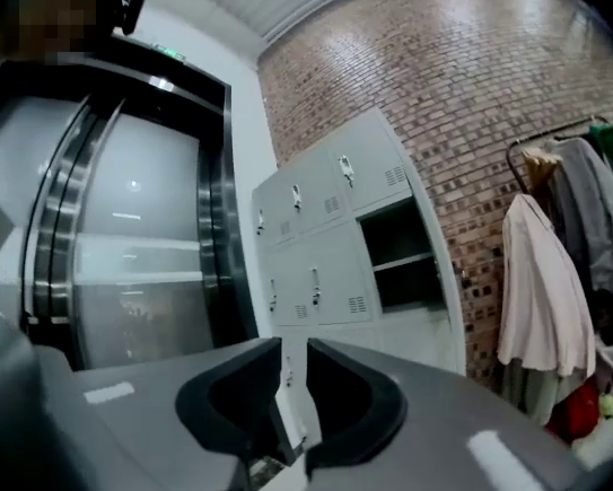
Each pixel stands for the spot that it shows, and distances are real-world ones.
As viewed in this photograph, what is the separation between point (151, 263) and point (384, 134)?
1307mm

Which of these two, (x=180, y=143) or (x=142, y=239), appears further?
(x=180, y=143)

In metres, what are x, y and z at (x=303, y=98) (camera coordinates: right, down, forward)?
(-0.015, -1.630, 1.565)

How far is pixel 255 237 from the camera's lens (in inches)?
41.85

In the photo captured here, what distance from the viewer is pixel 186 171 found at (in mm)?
1037

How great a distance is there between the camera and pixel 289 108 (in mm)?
1655

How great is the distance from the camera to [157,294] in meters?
0.69

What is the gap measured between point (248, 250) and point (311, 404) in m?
0.98

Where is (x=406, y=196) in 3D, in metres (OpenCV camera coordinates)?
(0.382, -0.185, 0.591)

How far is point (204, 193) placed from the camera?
1.10 metres

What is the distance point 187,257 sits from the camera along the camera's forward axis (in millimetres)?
884

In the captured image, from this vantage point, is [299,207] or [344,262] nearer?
[344,262]

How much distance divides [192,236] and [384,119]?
4.043 feet

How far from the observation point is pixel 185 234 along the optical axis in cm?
91.7

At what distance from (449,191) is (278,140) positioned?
165.1 centimetres

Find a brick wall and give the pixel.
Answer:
(476, 87)

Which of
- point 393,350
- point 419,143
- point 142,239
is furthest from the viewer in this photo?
point 419,143

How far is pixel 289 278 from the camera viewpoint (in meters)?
0.88
